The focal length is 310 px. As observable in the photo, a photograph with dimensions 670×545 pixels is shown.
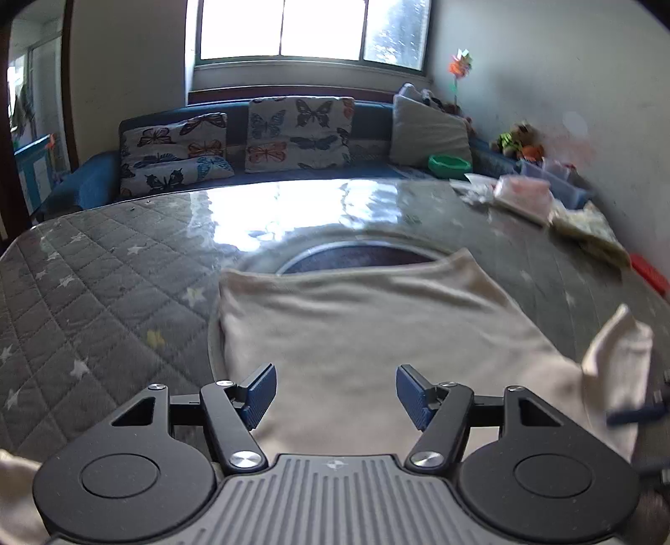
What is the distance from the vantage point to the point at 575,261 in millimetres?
413

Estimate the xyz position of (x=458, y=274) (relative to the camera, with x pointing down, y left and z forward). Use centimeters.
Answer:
(-2.3, -13.6, 33.3)

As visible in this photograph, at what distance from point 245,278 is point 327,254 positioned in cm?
10.4

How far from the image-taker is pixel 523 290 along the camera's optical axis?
32.6 cm

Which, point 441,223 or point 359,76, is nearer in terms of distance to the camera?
point 441,223

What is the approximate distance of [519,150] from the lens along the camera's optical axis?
64.59 inches

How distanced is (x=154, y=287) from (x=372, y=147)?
184.0 cm

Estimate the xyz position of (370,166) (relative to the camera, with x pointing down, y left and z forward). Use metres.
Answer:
(-0.755, -0.190, 1.719)

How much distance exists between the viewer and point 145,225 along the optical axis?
1.229ft

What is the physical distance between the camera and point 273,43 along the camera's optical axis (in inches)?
74.81

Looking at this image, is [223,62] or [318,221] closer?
[318,221]

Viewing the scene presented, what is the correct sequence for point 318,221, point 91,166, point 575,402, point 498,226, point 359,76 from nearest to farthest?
point 575,402, point 318,221, point 498,226, point 91,166, point 359,76

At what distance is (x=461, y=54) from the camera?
1.637 m

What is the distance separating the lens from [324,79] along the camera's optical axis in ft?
6.832

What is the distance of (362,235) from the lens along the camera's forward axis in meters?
0.389

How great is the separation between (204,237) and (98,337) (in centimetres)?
18.5

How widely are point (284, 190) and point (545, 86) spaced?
201.8cm

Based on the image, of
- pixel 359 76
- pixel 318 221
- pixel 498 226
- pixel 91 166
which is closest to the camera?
pixel 318 221

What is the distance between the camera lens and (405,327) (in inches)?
10.46

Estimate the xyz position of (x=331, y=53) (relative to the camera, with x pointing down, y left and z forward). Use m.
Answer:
(-2.079, 0.060, 2.086)

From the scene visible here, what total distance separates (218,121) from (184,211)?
135.6 centimetres

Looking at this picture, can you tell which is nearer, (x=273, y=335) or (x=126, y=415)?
(x=126, y=415)

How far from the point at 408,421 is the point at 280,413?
0.278ft
